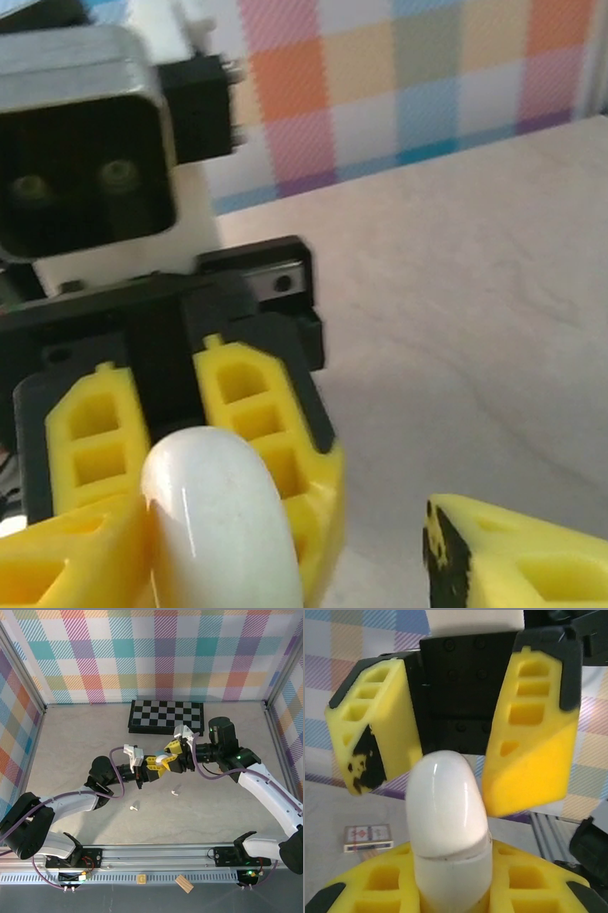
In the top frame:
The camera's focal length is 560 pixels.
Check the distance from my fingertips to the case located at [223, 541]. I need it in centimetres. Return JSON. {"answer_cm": 1.6}
